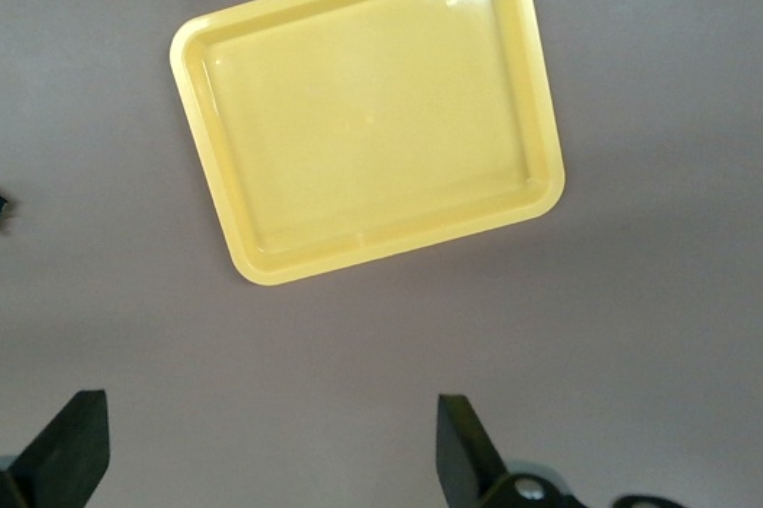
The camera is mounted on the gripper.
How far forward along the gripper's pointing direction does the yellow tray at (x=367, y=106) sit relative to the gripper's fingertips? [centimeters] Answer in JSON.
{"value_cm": 40.1}
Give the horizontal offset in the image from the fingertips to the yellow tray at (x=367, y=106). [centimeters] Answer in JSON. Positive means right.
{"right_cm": 6.6}
